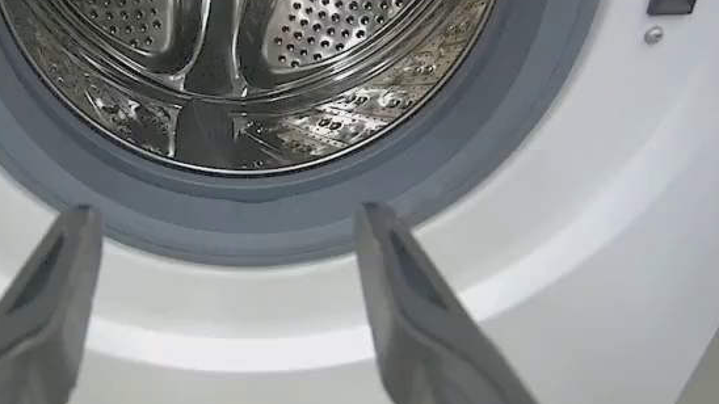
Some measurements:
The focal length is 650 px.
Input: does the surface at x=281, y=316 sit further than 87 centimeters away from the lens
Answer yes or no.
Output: no
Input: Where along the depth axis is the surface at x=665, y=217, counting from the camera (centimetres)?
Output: Estimated at 40.4 centimeters.
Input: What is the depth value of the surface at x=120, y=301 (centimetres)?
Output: I'd say 41.1 centimeters.
